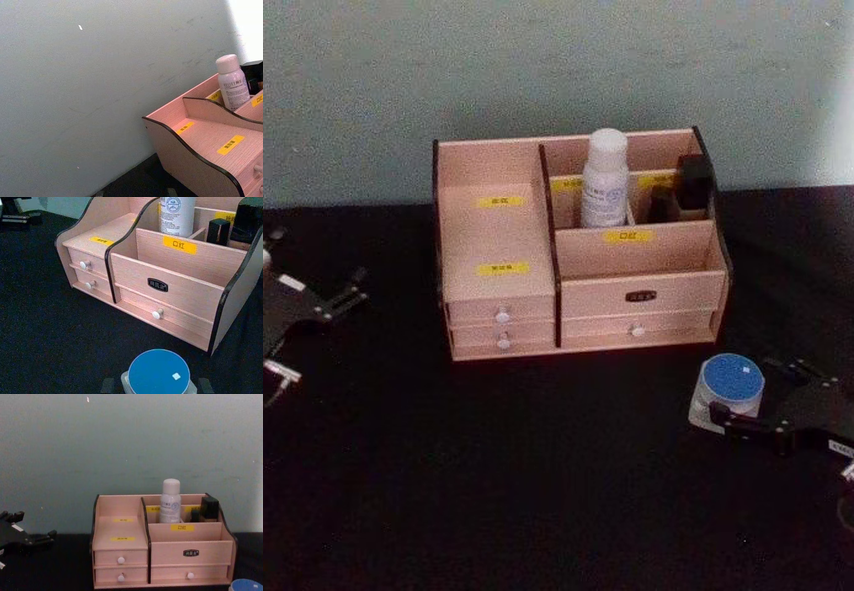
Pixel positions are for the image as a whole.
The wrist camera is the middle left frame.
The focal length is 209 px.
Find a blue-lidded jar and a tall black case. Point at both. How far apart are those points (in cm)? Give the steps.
Blue-lidded jar: pixel (159, 376), depth ≈ 17.8 cm
Tall black case: pixel (248, 221), depth ≈ 22.7 cm
Offset across the image ≈ 18.6 cm
Depth offset = 22.7 - 17.8 = 4.9 cm
Distance = √(offset across the image² + depth offset²) = √(18.6² + 4.9²) = 19.2 cm
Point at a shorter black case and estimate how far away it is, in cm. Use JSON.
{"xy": [219, 231], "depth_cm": 25.2}
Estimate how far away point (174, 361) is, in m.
0.187
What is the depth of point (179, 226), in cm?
26.9
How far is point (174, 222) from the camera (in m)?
0.266
